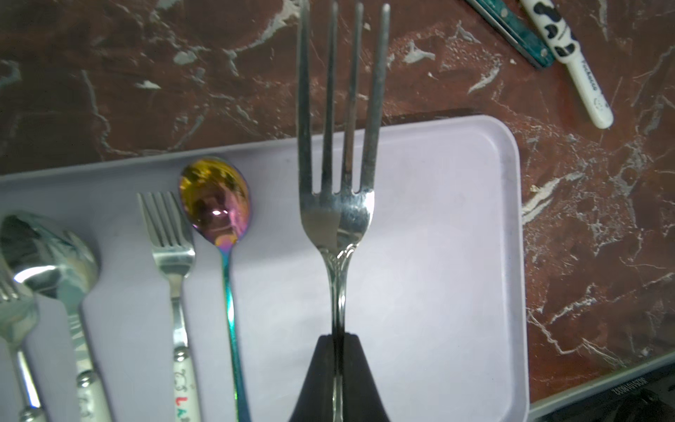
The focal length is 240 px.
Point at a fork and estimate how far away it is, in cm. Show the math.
Location: (336, 216)
Edge pixels: (300, 208), (372, 213)
Apparent size = √((372 − 300)² + (213 − 208)²) = 72 px
True size ≈ 2.7 cm
Distance from the camera = focal length × true size ÷ apparent size = 240 × 2.7 ÷ 72 = 9.0 cm
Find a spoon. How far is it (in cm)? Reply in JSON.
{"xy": [214, 189], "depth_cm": 13.3}
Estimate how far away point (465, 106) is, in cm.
18.7
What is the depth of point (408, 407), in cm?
19.9
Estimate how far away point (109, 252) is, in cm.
14.5
